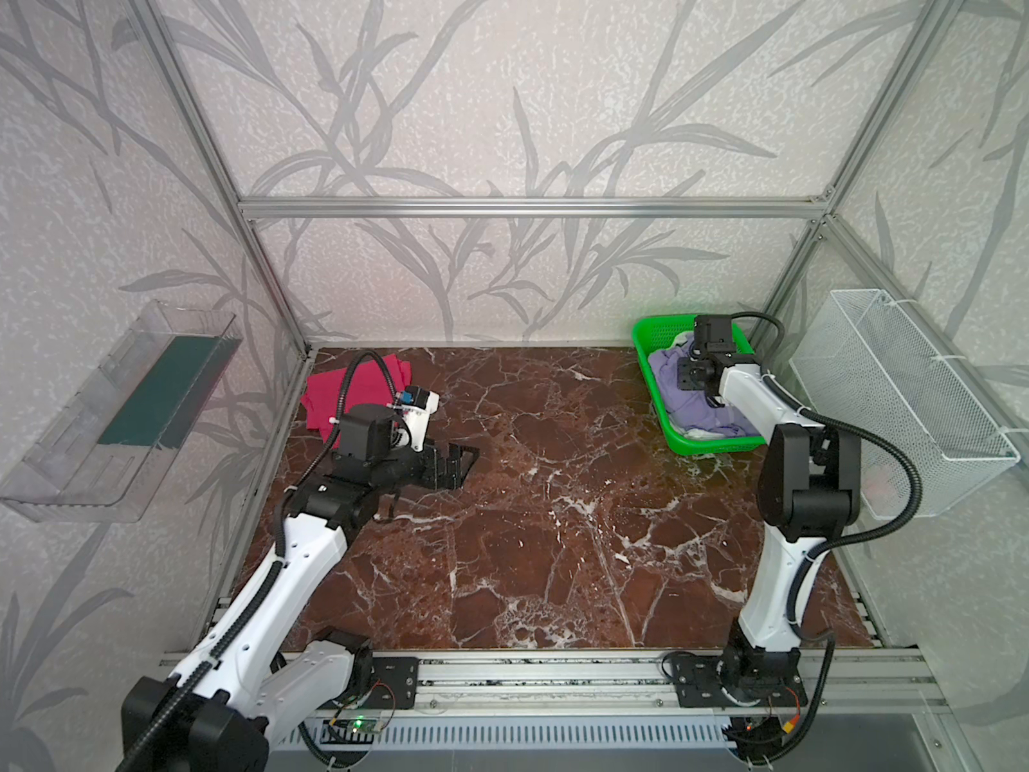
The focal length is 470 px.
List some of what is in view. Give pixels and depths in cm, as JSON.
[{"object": "aluminium horizontal frame bar", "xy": [763, 206], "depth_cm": 96.8}, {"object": "green circuit board", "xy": [364, 725], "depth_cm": 71.7}]
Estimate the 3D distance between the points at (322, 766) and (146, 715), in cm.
42.0
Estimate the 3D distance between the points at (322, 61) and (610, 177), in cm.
55.4
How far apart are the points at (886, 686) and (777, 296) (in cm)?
79.5
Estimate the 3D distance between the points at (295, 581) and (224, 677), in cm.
9.2
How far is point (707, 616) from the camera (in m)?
0.82
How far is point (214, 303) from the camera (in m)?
0.93
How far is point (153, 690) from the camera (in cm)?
38.8
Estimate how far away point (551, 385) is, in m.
1.17
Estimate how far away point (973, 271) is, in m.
0.70
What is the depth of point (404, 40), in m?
0.77
